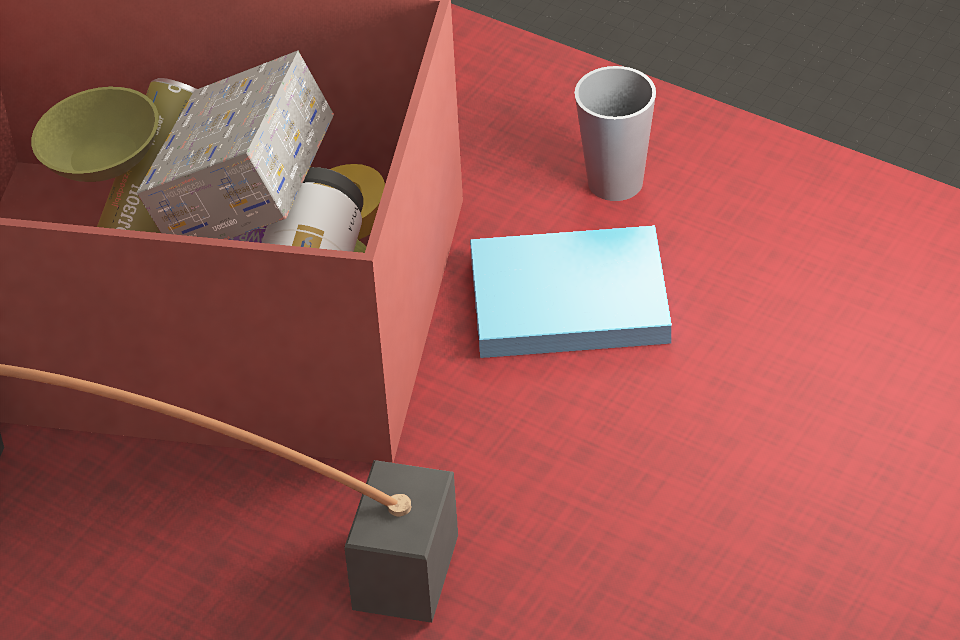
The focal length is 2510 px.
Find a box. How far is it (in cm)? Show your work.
Pixel: (569, 291)
Endpoints: (475, 298), (664, 284)
Size in pixels = √((664 − 475)² + (298 − 284)²) = 190 px
Real size ≈ 15.3 cm
Depth = focal length × real size ÷ size in pixels = 2510 × 15.3 ÷ 190 = 202.1 cm
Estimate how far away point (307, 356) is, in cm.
185.8
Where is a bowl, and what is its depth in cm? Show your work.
Pixel: (96, 133)
Endpoints: (32, 134), (155, 134)
Size in pixels = 155 − 32 = 123 px
Real size ≈ 9.6 cm
Depth = focal length × real size ÷ size in pixels = 2510 × 9.6 ÷ 123 = 195.9 cm
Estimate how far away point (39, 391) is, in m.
1.942
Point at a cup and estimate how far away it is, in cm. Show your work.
Pixel: (615, 129)
Endpoints: (615, 66), (615, 200)
Size in pixels = 200 − 66 = 134 px
Real size ≈ 11.4 cm
Depth = focal length × real size ÷ size in pixels = 2510 × 11.4 ÷ 134 = 213.5 cm
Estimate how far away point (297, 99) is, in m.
1.922
